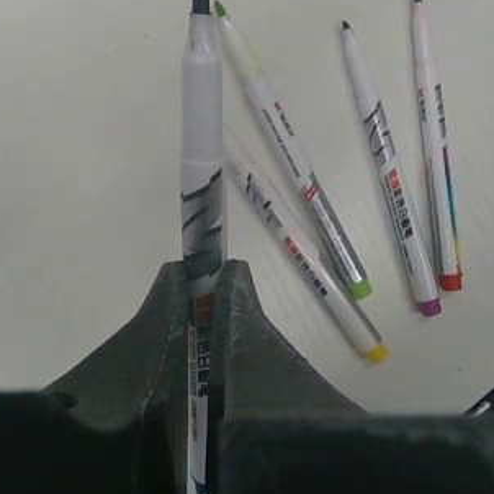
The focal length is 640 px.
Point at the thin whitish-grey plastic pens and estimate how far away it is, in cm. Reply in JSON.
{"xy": [383, 162], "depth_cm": 27.2}
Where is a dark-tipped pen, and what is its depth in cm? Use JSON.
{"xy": [200, 121], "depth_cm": 12.4}
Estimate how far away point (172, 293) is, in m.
0.119
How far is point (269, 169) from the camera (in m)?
0.261
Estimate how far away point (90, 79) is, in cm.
24.0
